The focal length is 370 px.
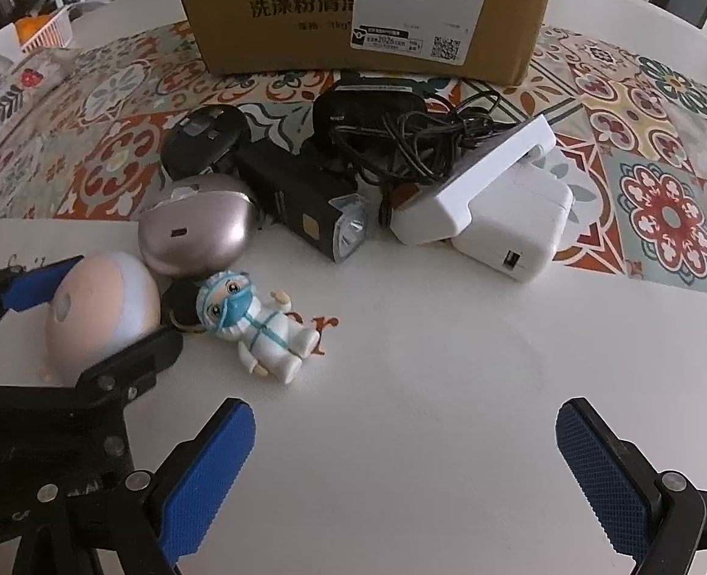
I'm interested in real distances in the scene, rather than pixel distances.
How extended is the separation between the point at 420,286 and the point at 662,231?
0.494ft

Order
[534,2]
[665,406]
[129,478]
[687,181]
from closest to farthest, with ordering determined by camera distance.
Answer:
1. [129,478]
2. [665,406]
3. [534,2]
4. [687,181]

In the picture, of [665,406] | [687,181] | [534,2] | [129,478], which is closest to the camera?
[129,478]

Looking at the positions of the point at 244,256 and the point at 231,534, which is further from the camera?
the point at 244,256

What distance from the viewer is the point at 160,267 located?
0.504 ft

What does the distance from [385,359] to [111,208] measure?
0.196 metres

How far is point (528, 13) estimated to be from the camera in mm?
156

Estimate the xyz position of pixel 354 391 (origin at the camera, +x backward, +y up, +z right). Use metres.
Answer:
(-0.142, -0.041, 0.000)

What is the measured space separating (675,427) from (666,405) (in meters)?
0.013

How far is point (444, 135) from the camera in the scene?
0.155 meters

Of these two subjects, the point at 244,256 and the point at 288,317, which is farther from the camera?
the point at 244,256

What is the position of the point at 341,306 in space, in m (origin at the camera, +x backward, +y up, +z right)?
(-0.158, -0.008, -0.005)

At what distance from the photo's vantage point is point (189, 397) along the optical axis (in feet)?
0.482

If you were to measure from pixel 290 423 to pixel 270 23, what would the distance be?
9.17 inches

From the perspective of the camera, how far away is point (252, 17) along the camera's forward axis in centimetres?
19.2

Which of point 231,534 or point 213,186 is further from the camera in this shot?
point 213,186

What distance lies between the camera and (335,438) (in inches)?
5.33

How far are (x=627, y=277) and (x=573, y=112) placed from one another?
129 mm

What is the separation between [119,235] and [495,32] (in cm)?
25.3

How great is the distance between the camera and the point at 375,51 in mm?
207

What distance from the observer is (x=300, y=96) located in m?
0.224

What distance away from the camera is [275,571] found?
0.114 metres

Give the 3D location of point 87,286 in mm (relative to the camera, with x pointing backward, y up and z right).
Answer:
(-135, 1, -119)
